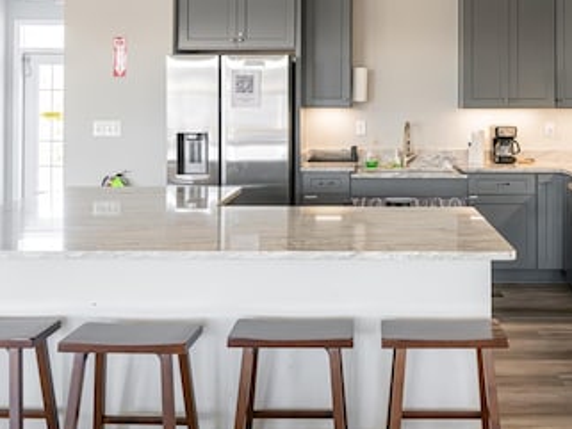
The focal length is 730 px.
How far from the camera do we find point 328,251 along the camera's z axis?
239 cm

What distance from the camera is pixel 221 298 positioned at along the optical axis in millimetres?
2745

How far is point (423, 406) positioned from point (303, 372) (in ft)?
1.51

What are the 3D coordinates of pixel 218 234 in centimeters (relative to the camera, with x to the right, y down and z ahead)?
(-24, 7, 276)

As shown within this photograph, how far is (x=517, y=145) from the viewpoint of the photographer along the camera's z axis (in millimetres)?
5731

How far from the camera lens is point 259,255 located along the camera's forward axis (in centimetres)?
242

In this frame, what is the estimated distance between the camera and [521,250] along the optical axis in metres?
5.27

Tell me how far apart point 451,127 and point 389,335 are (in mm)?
3750

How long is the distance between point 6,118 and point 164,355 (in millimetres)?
7469

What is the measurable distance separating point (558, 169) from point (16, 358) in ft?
13.0

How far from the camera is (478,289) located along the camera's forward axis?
2.59 metres

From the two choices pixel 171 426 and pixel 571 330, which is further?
pixel 571 330

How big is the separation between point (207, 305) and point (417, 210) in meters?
1.05

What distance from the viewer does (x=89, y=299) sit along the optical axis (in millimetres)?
2807

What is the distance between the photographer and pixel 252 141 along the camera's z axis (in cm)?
510

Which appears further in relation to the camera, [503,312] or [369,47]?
[369,47]

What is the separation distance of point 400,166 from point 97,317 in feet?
11.0

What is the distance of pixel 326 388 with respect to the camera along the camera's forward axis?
2.77m

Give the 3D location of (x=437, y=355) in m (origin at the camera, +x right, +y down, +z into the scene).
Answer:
(0.57, 0.52, 2.70)

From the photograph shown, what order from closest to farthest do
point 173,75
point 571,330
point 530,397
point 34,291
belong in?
point 34,291 → point 530,397 → point 571,330 → point 173,75

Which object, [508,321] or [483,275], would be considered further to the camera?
[508,321]

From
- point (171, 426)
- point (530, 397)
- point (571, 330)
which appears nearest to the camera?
point (171, 426)

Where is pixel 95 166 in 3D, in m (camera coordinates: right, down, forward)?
(-1.39, -0.37, 5.61)
